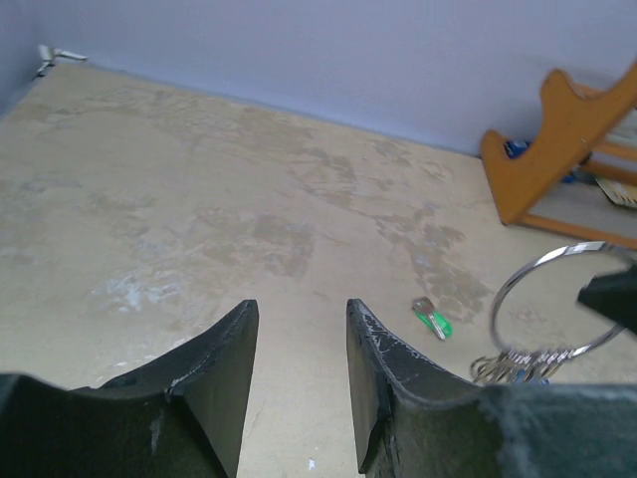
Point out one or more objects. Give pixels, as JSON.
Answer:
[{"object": "keyring", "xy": [519, 365]}]

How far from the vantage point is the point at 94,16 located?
1.785 ft

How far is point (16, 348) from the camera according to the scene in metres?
0.32

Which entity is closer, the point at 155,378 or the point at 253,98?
the point at 155,378

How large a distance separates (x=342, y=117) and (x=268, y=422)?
485 millimetres

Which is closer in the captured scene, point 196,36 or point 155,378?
point 155,378

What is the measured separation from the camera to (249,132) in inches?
21.85

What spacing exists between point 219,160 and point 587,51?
0.54 metres

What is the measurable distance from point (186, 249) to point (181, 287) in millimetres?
46

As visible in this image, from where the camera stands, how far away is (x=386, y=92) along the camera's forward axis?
24.03 inches

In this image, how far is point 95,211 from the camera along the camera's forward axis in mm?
418

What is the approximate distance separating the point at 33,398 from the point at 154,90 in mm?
624

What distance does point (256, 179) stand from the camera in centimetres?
50.2

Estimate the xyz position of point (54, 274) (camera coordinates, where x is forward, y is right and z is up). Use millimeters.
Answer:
(366, -258, -31)

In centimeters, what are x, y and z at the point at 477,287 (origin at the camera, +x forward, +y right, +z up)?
(47.9, 19.1, -5.6)

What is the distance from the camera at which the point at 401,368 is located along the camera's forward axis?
0.271 feet

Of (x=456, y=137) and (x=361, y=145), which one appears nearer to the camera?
(x=361, y=145)

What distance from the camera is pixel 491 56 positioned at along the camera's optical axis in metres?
0.56
